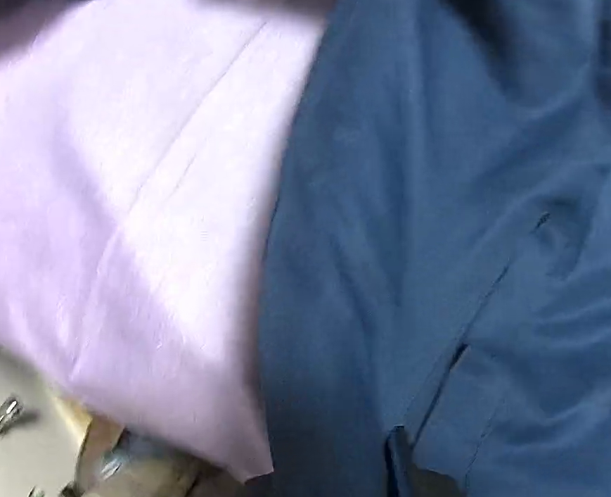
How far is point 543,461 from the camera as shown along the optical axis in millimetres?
145

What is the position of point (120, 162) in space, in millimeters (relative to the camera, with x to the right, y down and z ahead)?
(-89, -44, 194)

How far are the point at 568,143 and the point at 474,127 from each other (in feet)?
0.165

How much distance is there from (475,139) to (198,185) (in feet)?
0.395

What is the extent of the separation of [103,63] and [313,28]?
116mm

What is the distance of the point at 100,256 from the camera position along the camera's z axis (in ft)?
0.604

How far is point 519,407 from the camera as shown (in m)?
0.150

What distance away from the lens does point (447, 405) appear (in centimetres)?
14.6

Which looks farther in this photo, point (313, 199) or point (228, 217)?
point (228, 217)

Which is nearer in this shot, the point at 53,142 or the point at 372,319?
the point at 372,319

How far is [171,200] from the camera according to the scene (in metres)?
0.191

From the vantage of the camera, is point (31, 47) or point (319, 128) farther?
point (31, 47)

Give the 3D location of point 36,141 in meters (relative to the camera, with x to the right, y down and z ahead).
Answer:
(-0.145, -0.064, 0.197)

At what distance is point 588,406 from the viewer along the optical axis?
152 mm

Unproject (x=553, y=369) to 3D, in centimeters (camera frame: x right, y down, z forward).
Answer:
(10.4, 4.7, 15.4)

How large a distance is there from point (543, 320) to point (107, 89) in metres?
0.238

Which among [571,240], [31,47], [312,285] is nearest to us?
[312,285]

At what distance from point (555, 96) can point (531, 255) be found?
0.076 meters

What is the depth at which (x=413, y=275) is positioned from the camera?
146mm

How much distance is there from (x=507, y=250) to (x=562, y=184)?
0.044m

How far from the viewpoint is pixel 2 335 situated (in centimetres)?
17.9

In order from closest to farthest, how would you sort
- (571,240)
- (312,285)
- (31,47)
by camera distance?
(312,285), (571,240), (31,47)

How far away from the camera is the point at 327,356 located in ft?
0.387
